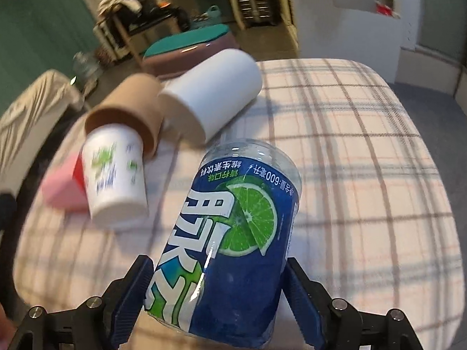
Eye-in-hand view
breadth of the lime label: 6 cm
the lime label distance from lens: 9 cm
